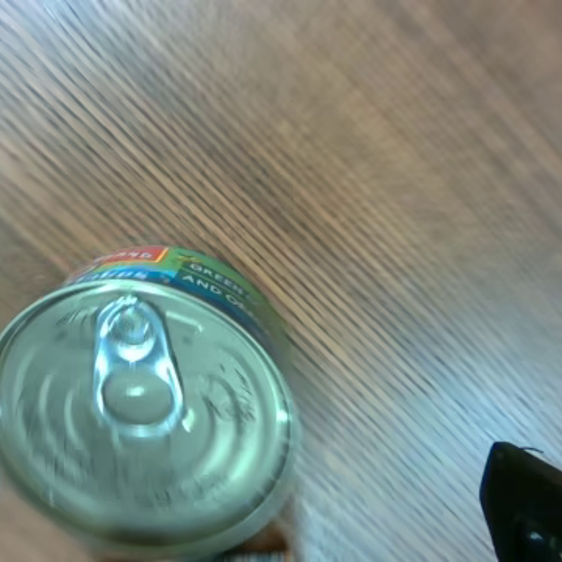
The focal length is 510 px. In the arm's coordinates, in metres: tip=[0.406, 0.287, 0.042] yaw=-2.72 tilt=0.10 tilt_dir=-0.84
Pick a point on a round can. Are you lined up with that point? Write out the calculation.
Round can: pixel (141, 426)
Where the gripper would land: (241, 398)
Gap right in the image ≈ -0.024 m
Gap up in the image ≈ -0.009 m
Image right, in the arm's axes = (cos(yaw), sin(yaw)) = (cos(-2.72), sin(-2.72)) = (-0.912, -0.409)
Image up, in the arm's axes = (-sin(yaw), cos(yaw)) = (0.409, -0.912)
Move = gap right × image right + gap up × image up = -0.024 × (-0.912, -0.409) + (-0.009) × (0.409, -0.912) = (0.018, 0.018) m
New position = tip + move = (0.406, 0.287) + (0.018, 0.018) = (0.424, 0.305) m
Length of the move = √(0.018² + 0.018²) = 0.025 m
Lined up (within 0.02 m)? 0.025 ≥ 0.02, so no
